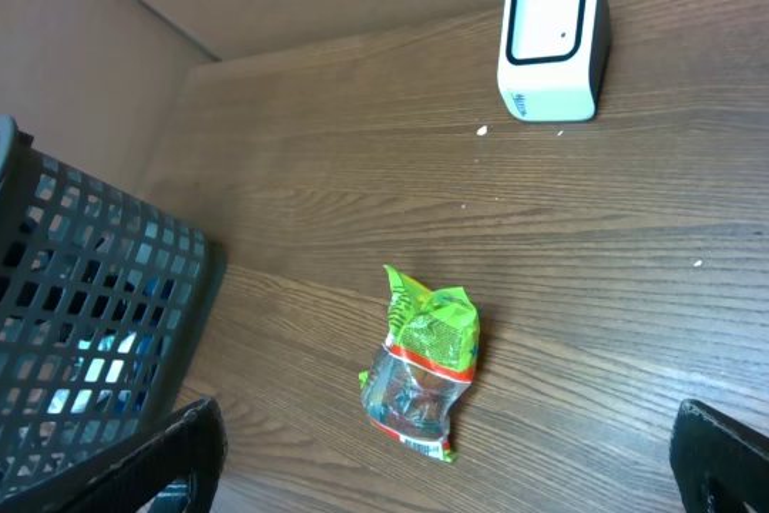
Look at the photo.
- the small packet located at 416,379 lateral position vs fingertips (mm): 27 to the left
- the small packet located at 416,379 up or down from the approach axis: down
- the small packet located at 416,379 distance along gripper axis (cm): 25.0
